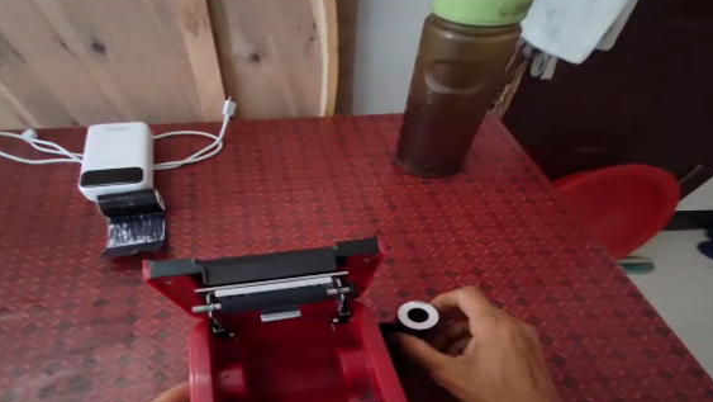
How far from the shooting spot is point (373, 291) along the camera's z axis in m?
0.37

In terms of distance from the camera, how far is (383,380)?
0.21 m

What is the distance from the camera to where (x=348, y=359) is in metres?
0.24

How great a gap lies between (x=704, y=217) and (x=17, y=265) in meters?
2.07

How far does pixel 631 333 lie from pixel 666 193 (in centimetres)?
99.2

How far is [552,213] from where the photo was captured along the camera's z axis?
0.49 m

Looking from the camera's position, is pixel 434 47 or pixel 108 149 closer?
pixel 434 47

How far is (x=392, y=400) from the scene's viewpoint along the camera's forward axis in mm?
206

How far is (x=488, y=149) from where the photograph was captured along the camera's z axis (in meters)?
0.60

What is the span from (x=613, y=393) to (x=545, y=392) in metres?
0.13

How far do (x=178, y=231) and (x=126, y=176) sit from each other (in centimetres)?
10.2

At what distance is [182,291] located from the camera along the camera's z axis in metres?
0.20

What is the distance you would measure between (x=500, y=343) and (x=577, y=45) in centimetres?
70.0

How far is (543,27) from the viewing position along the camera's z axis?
2.494 feet

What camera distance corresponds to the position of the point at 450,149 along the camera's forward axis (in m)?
0.50

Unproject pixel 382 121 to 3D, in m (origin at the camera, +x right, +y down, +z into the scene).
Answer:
(0.036, -0.142, 0.636)

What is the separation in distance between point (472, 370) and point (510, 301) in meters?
0.15

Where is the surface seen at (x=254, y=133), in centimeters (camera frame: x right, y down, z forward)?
(-13.9, -11.5, 59.6)

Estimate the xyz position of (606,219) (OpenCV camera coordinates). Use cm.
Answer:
(68.7, 7.4, 117.1)
